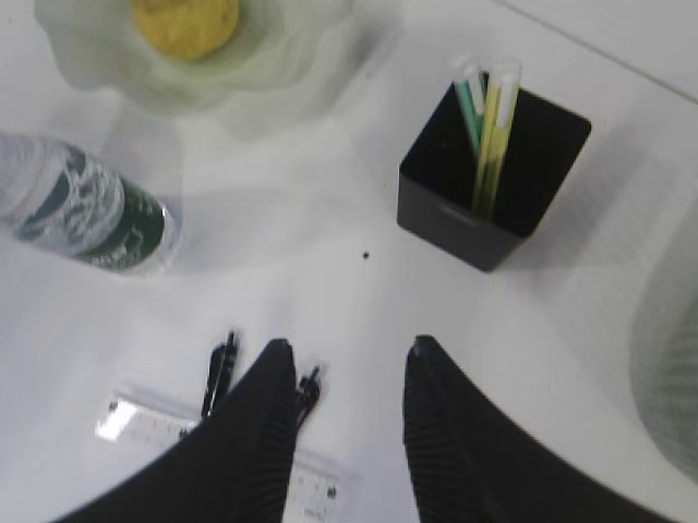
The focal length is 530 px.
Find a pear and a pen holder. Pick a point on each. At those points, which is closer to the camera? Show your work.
Pear: at (185, 24), depth: about 37.2 cm
Pen holder: at (452, 218), depth: about 28.8 cm
Comparison: 28.8 < 37.2
Closer: pen holder
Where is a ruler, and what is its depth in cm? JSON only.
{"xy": [136, 420], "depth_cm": 35.4}
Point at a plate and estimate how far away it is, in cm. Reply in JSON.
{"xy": [295, 65], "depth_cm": 41.0}
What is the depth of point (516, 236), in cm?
25.9
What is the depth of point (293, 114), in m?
0.401
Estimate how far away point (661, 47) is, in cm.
38.7
